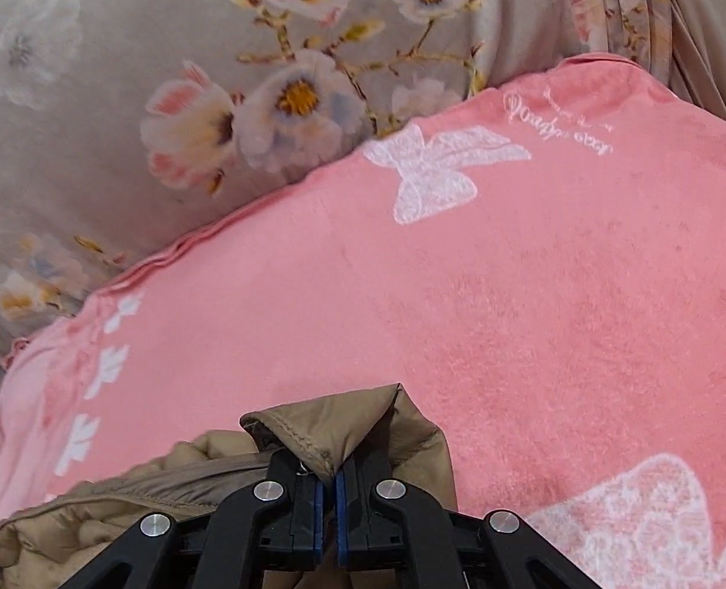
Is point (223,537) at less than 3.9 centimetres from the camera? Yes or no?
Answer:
No
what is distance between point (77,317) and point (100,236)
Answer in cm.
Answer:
They're about 20.7 centimetres apart.
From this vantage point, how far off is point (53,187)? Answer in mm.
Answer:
448 millimetres from the camera.
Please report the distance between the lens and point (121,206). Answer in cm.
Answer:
I'd say 52.7 centimetres.
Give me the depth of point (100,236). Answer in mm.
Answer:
I'd estimate 557 millimetres.
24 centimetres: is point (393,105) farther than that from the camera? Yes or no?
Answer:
Yes
